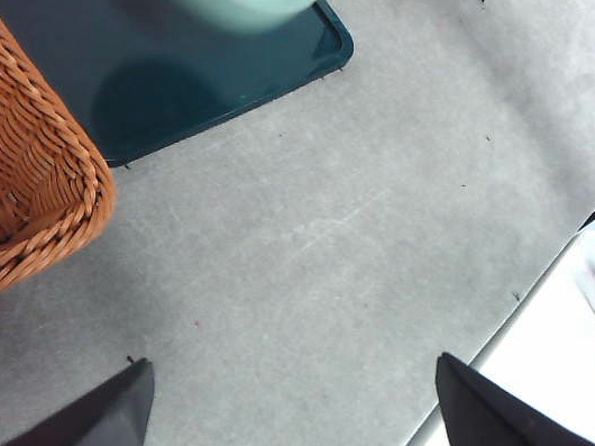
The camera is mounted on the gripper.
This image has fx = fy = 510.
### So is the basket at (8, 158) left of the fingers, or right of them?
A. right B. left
B.

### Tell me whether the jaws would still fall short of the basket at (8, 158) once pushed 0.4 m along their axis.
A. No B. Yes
A.

